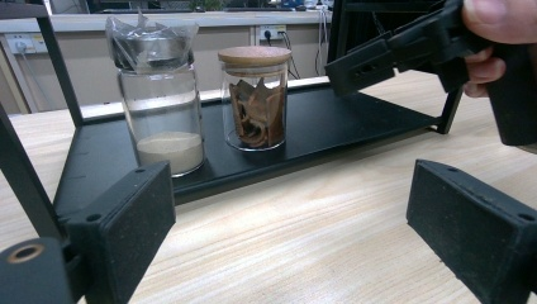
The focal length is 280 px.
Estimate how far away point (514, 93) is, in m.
0.175
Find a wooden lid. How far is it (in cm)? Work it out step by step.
Location: (248, 56)
Edge pixels: (218, 56), (290, 56)
Size in the image = 290 - 218 = 72 px
Physical size ~ 6.3 cm
Depth = focal length * physical size / size in the image = 280 * 6.3 / 72 = 24.5 cm
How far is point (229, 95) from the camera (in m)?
0.252
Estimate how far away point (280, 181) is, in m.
0.240
